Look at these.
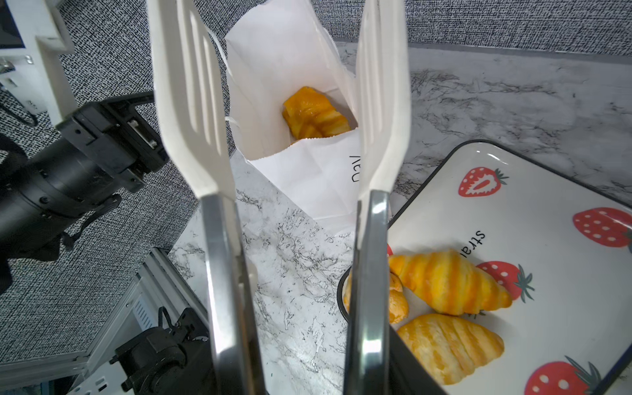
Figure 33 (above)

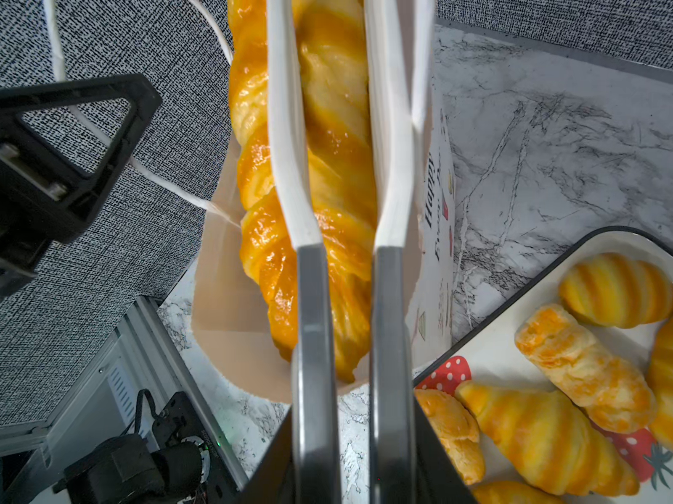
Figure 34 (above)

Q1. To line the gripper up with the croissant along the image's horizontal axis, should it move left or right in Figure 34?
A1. right

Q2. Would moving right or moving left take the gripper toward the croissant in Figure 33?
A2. right

